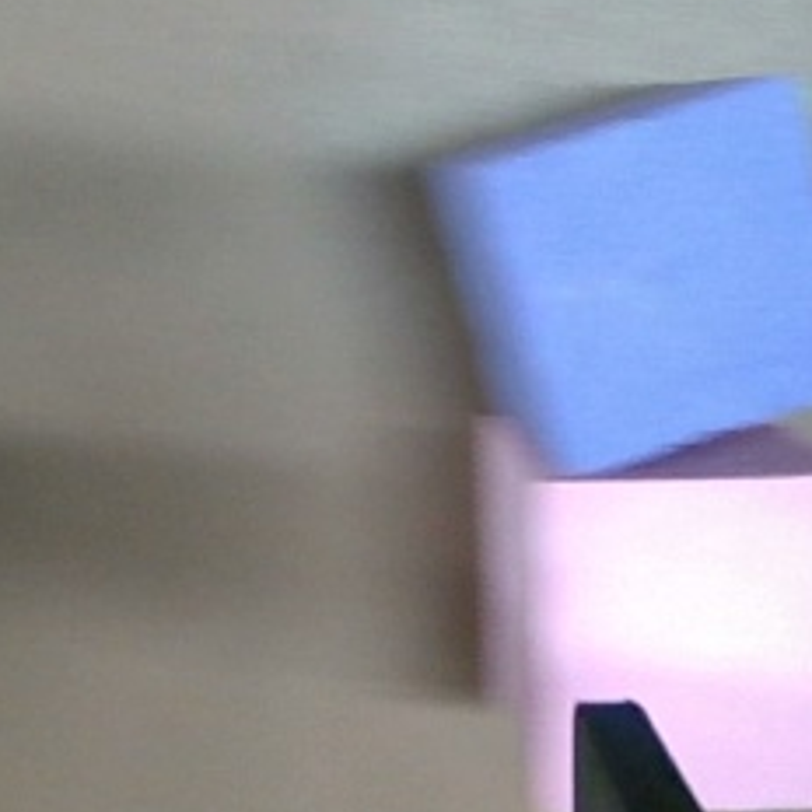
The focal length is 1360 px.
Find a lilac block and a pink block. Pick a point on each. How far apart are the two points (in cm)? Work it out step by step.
Lilac block: at (652, 257), depth ~ 24.0 cm
Pink block: at (698, 589), depth ~ 24.6 cm
Offset across the image ~ 6.2 cm
Depth offset = 24.6 - 24.0 = 0.6 cm
Straight-line distance = sqrt(offset across the image**2 + depth offset**2) = sqrt(6.2**2 + 0.6**2) = 6.2 cm
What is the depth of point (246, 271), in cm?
29.2
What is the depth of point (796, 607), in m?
0.246
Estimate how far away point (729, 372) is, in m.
0.242
